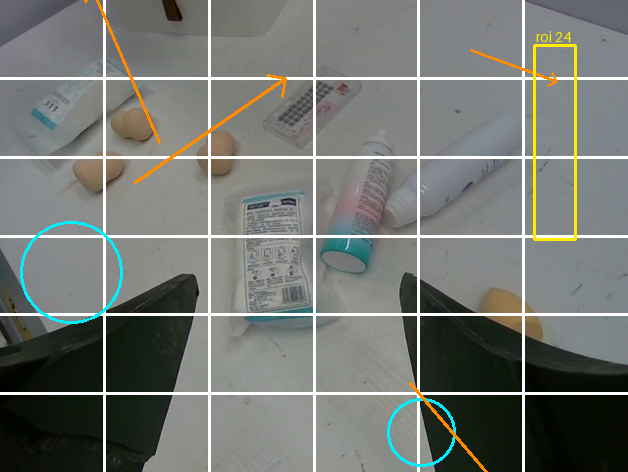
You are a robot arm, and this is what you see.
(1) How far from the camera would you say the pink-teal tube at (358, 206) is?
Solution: 34.8 centimetres
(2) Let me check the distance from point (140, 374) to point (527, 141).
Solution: 43.2 centimetres
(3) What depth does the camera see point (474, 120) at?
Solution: 43.0 centimetres
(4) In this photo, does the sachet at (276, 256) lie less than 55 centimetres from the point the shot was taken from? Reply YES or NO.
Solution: YES
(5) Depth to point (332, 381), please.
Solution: 32.0 centimetres
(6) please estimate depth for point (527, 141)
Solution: 40.6 centimetres
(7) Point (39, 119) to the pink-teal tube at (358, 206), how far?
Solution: 44.6 centimetres
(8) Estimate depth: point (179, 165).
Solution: 46.6 centimetres
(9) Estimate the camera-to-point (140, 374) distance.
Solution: 10.2 centimetres
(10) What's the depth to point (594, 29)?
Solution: 46.8 centimetres
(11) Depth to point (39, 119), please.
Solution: 49.7 centimetres
